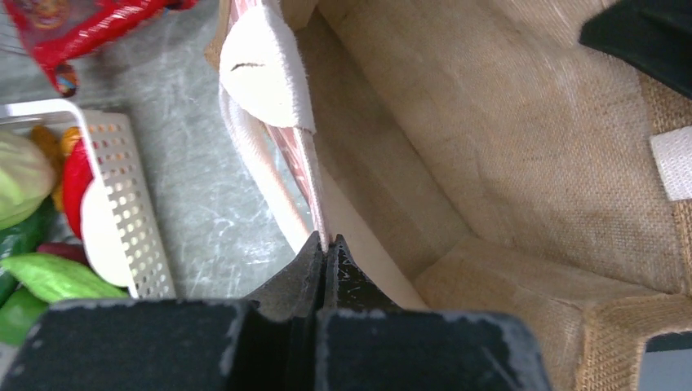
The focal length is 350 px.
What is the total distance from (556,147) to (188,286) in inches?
16.79

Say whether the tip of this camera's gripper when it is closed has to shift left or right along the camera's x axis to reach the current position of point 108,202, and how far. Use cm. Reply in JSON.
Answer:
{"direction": "left", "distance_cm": 22.4}

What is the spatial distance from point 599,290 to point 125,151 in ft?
1.45

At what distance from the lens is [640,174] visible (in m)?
0.19

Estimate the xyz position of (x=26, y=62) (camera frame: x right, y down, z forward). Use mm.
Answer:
(-350, -149, 383)

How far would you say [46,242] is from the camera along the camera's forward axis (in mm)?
414

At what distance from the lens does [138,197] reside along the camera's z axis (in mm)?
393

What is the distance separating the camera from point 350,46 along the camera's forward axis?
32.8cm

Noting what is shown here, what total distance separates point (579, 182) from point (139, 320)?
265 mm

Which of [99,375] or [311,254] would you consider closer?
[99,375]

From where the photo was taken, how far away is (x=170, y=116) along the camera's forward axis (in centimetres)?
39.6

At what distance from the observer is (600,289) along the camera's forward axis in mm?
216

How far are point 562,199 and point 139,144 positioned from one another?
426mm

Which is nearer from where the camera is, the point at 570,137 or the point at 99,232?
the point at 570,137

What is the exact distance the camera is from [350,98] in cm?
35.3

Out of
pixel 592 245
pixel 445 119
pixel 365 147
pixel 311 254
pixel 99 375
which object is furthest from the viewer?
pixel 365 147

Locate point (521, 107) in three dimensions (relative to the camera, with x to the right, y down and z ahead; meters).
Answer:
(0.134, -0.069, 0.264)

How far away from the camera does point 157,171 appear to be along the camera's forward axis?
0.41 meters

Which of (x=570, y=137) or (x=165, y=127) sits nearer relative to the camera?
(x=570, y=137)

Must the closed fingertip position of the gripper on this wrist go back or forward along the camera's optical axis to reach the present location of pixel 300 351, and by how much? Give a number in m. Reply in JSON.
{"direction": "back", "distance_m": 0.099}

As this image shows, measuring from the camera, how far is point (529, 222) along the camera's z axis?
0.28 m

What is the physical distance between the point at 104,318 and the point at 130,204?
39.9 centimetres

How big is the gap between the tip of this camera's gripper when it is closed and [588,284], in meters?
0.18

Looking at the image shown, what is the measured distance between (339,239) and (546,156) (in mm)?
199

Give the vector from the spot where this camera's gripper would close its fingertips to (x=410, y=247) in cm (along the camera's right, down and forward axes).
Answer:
(7.5, 3.5, 22.6)

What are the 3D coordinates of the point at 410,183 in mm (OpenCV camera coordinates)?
(71, -15, 380)

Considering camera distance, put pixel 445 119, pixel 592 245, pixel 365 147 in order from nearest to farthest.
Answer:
pixel 592 245, pixel 445 119, pixel 365 147
